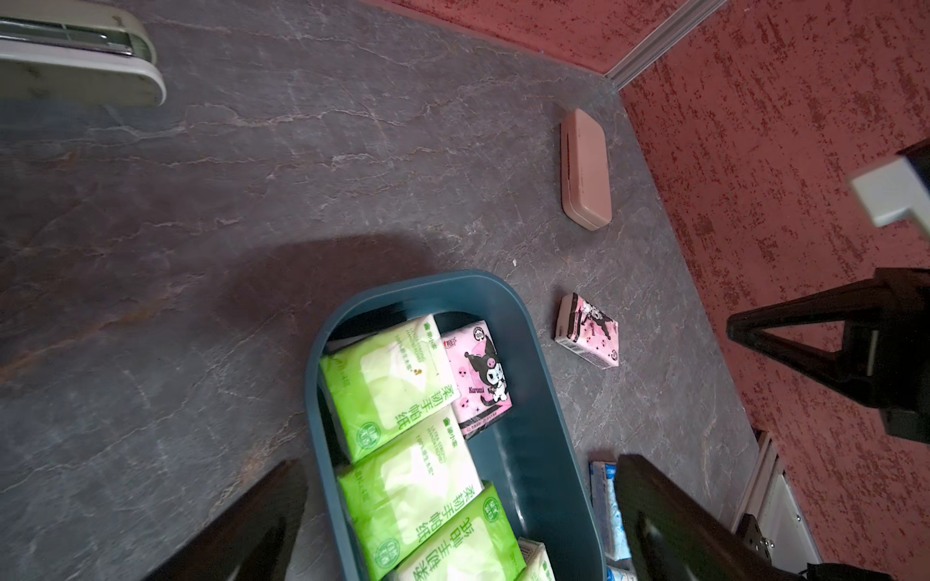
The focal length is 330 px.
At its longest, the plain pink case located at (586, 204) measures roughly 6.6 in.
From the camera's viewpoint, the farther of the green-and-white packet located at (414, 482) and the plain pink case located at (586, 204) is the plain pink case.
